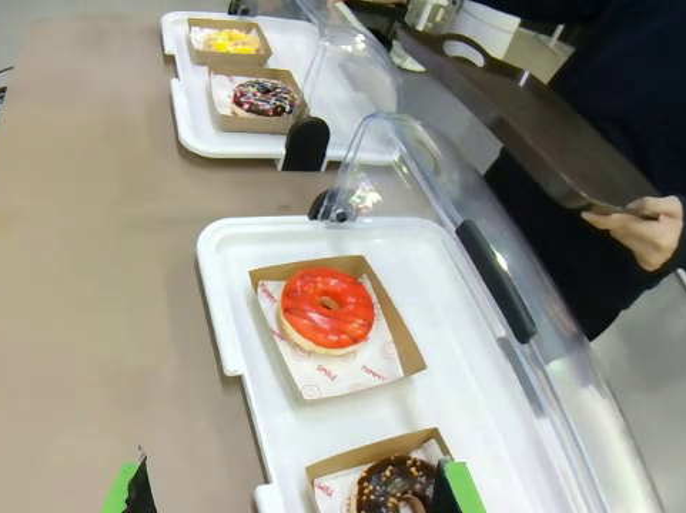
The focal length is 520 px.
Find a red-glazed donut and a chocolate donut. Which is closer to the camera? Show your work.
Red-glazed donut: pixel (327, 305), depth ~ 48.0 cm
Chocolate donut: pixel (392, 482), depth ~ 39.0 cm
Depths: 39.0 < 48.0
Closer to the camera: chocolate donut
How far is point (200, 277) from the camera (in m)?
0.508
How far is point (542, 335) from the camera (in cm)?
29.8
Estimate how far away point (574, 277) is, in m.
0.627
